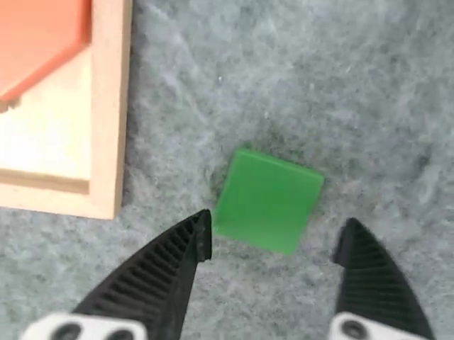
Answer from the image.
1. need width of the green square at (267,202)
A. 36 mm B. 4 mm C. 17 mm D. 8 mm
A.
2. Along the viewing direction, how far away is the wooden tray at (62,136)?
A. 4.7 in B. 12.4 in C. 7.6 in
A.
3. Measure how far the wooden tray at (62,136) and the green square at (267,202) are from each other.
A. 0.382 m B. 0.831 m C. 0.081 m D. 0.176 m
C.
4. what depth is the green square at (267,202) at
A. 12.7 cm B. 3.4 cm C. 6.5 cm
A.
